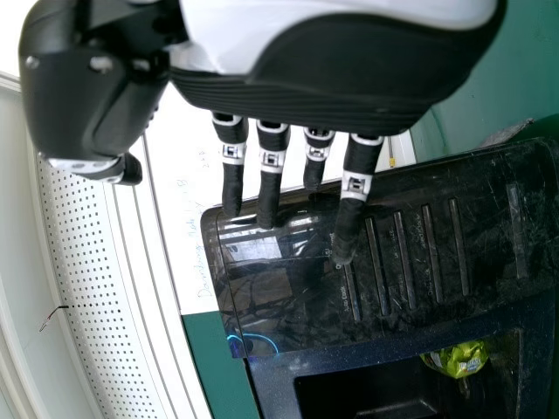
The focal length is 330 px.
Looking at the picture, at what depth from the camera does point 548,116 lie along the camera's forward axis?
0.682ft

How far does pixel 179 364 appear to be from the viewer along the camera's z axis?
0.654m

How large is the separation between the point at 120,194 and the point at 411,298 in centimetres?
66.6

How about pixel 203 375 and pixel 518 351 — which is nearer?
pixel 518 351

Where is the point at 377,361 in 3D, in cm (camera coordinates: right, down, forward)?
(5.6, 11.9, 22.6)

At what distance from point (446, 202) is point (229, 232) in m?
0.138

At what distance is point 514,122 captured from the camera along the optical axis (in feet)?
0.859

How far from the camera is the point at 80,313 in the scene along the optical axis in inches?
25.71

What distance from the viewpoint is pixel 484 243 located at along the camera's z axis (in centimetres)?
19.1

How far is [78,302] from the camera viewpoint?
65.3cm

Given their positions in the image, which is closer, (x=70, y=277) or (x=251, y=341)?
(x=251, y=341)

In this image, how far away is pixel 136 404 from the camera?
650mm

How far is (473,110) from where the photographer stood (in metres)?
0.338

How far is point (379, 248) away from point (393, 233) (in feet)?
0.041

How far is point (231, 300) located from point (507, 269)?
0.604 ft

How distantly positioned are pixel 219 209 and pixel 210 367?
23.39 inches

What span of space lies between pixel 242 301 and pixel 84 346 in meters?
0.730

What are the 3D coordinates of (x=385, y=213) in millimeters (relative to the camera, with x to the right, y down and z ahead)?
(50, 5, 194)

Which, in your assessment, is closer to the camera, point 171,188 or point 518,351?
point 518,351

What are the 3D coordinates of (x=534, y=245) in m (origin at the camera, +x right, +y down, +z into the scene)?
(0.156, 0.028, 0.189)

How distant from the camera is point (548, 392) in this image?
8.43 inches
